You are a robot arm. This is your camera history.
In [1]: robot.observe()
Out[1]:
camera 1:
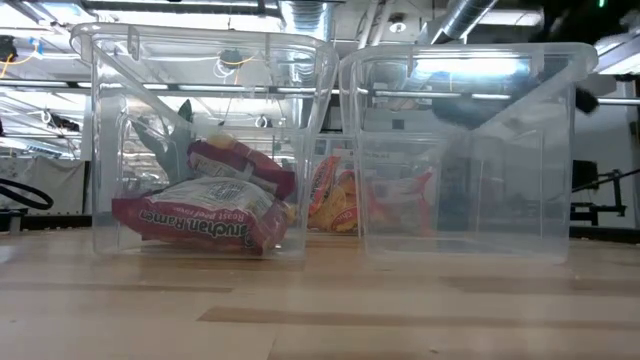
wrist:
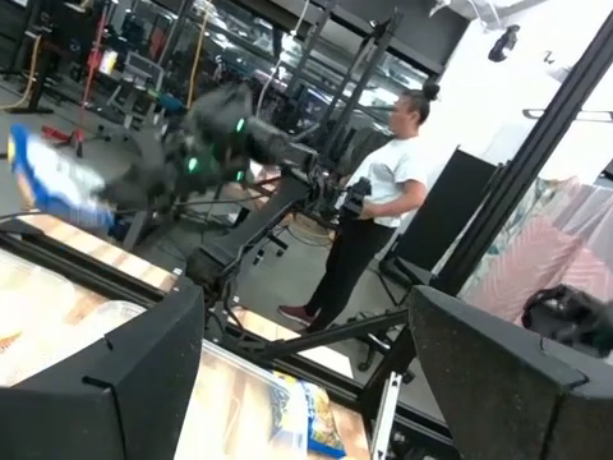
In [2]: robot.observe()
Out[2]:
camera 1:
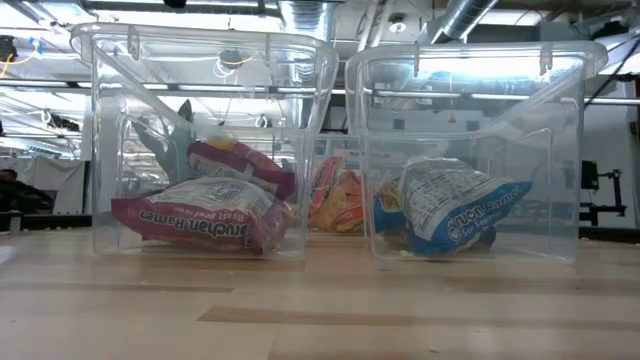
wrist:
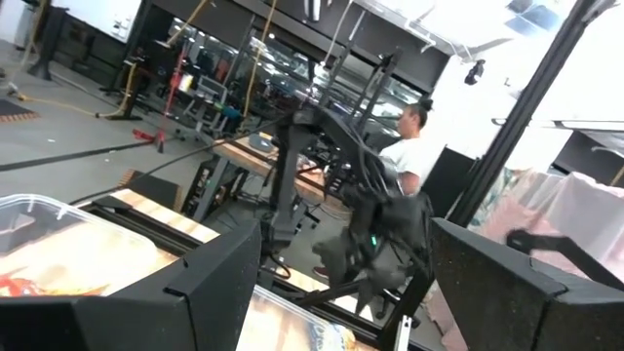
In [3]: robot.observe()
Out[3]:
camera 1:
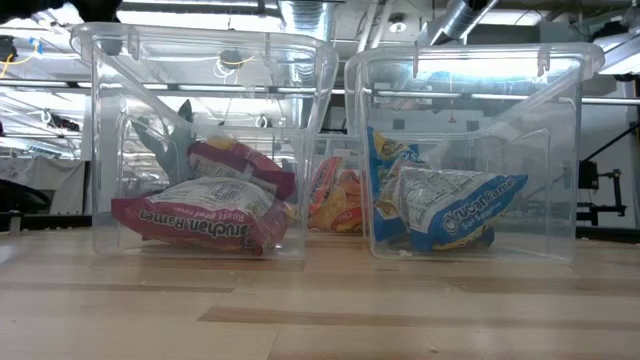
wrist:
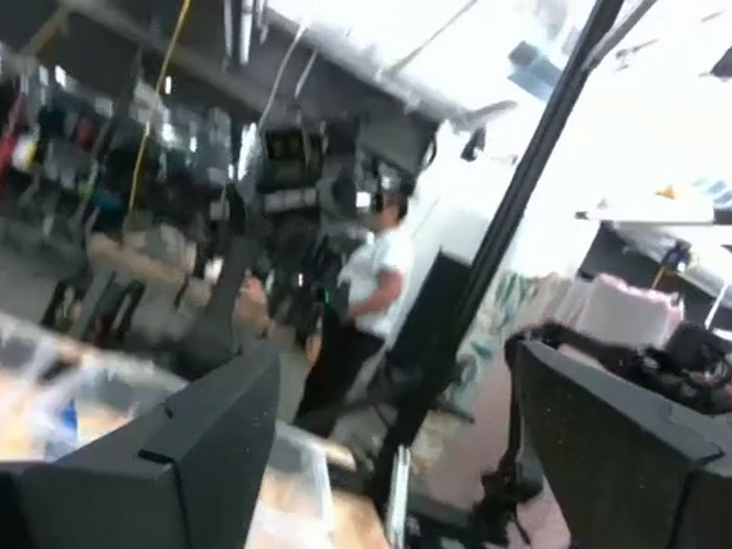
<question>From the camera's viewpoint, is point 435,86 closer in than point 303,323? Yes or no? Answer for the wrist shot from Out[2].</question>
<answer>No</answer>
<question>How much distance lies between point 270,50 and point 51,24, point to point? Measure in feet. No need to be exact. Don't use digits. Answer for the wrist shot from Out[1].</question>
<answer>Seven feet</answer>
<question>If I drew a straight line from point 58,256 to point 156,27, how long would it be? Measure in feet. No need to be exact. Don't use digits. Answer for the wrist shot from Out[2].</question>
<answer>Fifteen feet</answer>
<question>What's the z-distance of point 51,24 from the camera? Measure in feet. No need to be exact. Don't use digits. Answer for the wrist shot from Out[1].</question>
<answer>Twelve feet</answer>
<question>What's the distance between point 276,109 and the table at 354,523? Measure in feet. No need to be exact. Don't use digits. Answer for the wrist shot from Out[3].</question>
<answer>Fifteen feet</answer>
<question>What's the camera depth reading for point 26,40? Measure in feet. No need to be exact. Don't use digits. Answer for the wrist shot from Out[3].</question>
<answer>Thirteen feet</answer>
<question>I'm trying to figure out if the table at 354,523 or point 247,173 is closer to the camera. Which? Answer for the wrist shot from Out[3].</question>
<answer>Point 247,173</answer>
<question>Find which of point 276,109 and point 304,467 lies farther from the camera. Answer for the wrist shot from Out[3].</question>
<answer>Point 276,109</answer>
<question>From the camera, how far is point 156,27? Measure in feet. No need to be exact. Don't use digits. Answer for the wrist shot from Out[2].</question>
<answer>Fourteen feet</answer>
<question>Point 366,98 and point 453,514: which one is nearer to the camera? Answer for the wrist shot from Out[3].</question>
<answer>Point 453,514</answer>
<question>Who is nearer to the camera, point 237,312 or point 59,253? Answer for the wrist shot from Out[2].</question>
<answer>Point 237,312</answer>
